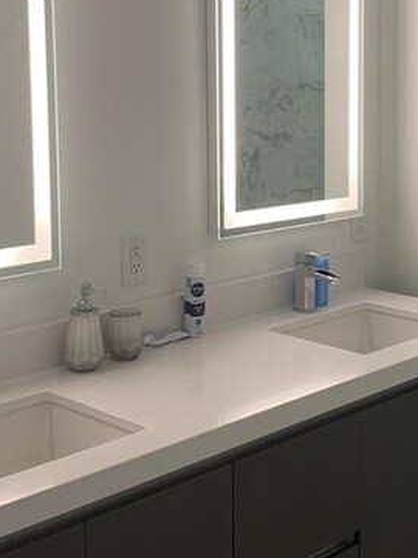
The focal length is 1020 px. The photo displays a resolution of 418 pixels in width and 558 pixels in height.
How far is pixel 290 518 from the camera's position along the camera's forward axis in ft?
7.05

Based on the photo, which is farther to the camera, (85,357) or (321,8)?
(321,8)

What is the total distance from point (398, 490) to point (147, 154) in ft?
3.23

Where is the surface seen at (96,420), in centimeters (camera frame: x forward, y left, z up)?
(207, 22, -27)

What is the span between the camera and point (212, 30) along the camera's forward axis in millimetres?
2525

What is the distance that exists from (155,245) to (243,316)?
0.38 meters

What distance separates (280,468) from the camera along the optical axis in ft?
6.91

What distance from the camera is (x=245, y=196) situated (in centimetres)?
269

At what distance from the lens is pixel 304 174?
9.35 feet

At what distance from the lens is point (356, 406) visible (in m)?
2.29

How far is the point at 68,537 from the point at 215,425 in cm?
36

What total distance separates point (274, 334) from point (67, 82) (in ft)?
2.73

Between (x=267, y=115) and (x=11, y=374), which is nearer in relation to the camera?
(x=11, y=374)

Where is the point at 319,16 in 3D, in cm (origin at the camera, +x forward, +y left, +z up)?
(281, -31, 74)

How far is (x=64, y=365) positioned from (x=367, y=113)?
49.5 inches

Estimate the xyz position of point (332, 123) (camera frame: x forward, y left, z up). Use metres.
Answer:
(2.91, -0.35, 0.45)

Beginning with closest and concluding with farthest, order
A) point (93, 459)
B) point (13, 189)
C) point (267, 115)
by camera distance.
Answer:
point (93, 459)
point (13, 189)
point (267, 115)

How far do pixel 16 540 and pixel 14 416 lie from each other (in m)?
0.48

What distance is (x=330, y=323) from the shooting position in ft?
9.34

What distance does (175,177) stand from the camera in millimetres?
2536

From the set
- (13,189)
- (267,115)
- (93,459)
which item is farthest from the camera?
(267,115)

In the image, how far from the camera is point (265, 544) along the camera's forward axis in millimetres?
2102

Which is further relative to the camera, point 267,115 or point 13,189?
point 267,115
